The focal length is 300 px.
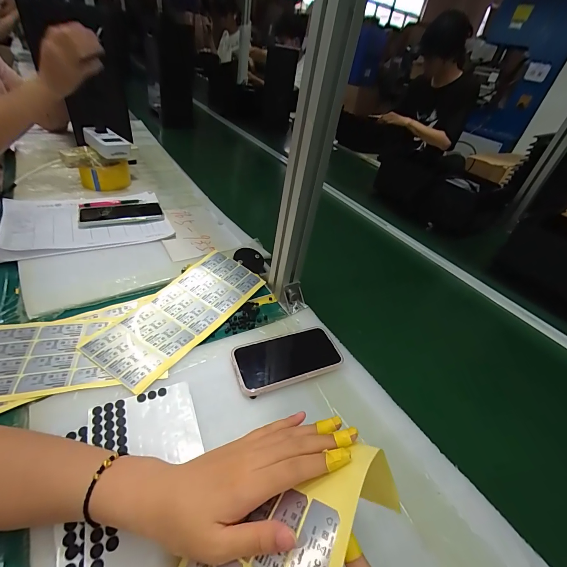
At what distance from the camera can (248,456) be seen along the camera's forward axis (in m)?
0.250

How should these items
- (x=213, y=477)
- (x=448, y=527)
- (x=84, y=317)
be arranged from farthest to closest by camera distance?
(x=84, y=317) → (x=448, y=527) → (x=213, y=477)

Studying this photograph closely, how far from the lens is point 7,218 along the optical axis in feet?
1.934

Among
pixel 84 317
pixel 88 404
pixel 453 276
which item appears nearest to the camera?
pixel 88 404

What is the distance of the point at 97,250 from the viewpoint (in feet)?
1.836

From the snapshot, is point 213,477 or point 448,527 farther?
point 448,527

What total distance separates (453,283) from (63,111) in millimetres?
1273

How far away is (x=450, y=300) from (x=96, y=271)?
73.3cm

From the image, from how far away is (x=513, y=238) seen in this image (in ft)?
2.433

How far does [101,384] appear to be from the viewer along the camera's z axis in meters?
0.371

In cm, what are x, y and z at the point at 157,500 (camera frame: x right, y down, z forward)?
(-9.7, 16.7, 23.3)

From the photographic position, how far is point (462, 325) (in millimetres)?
683

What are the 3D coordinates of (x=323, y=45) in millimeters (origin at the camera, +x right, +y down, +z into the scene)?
(43, -250, 320)

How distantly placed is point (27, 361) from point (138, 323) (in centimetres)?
13.3

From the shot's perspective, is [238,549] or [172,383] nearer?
[238,549]

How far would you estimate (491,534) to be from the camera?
305 millimetres

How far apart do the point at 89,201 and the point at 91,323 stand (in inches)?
14.87

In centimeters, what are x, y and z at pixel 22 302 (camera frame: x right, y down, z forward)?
(-38.6, 2.8, 45.0)

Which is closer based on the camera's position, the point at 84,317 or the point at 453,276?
the point at 84,317

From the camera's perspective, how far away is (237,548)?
0.207 m

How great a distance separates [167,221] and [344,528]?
2.049 feet

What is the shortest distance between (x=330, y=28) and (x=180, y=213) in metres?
0.503

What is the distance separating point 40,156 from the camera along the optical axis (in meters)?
0.855
